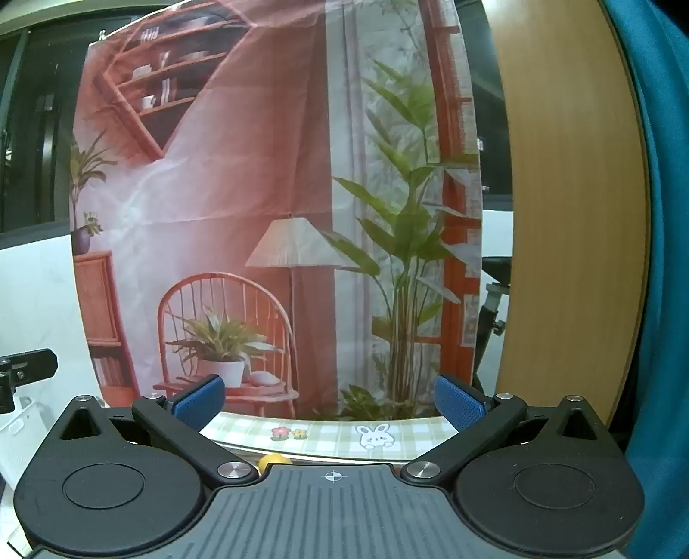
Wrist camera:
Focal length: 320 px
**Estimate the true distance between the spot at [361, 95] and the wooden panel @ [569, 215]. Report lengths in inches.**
21.6 inches

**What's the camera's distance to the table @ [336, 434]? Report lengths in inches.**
24.9 inches

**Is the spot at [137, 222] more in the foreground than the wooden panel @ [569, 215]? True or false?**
false

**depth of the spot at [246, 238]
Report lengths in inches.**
30.3 inches

